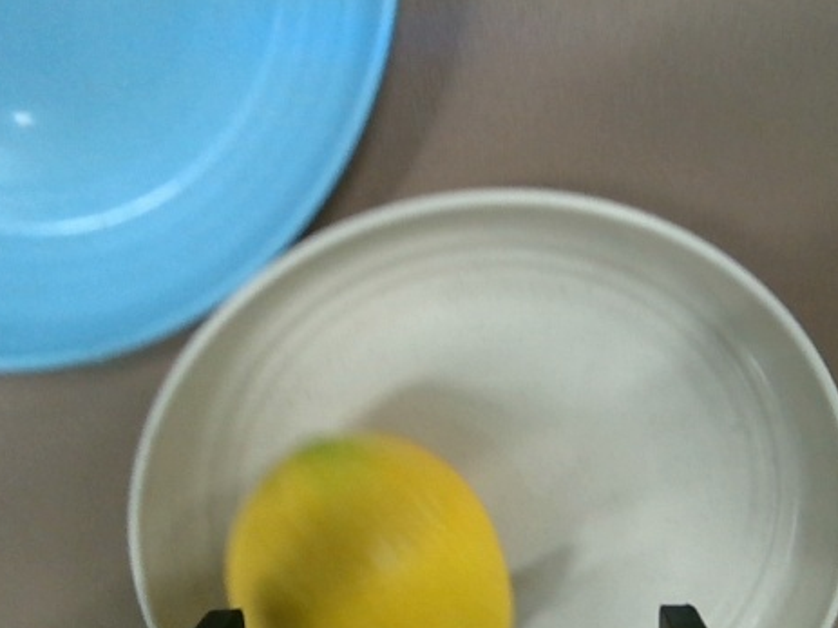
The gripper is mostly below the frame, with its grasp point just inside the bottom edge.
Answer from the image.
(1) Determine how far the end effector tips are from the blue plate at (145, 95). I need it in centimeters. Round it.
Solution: About 15 centimetres.
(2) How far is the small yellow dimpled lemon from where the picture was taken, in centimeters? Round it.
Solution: Roughly 16 centimetres.
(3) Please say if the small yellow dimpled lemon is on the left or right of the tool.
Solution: For the small yellow dimpled lemon, it's left.
